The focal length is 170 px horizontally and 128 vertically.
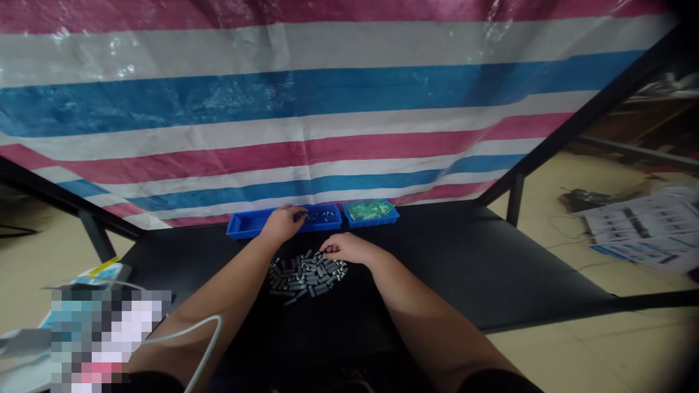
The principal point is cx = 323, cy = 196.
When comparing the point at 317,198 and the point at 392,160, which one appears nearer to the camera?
the point at 392,160

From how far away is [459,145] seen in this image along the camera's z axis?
39.4 cm

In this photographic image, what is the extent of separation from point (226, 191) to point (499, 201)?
0.815m

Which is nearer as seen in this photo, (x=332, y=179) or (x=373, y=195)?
(x=332, y=179)

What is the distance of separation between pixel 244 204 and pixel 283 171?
0.645 ft

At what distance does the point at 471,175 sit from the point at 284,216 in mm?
624

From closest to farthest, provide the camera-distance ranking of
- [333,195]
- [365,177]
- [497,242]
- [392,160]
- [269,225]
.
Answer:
1. [269,225]
2. [392,160]
3. [365,177]
4. [333,195]
5. [497,242]

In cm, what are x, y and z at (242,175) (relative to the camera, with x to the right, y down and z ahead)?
(-18.5, -6.3, 38.9)

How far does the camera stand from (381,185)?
47.9cm

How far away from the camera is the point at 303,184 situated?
0.454 m

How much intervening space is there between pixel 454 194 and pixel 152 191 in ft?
2.939

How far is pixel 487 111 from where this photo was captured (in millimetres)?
335

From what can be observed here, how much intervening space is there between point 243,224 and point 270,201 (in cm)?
13.1

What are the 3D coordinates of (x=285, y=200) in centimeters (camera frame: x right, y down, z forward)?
(-11.4, 1.9, 50.5)

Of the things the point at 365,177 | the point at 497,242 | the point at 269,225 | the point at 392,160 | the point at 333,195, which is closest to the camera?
the point at 269,225

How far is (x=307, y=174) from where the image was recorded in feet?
1.365

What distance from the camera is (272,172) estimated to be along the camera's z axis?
0.397 m

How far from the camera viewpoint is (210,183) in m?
0.394

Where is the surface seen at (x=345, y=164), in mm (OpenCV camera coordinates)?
(52, -101, 410)

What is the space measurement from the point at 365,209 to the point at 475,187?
44.2 cm

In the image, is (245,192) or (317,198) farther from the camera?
(317,198)

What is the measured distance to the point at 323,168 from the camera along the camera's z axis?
1.357 feet

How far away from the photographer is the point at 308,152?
36.0 centimetres
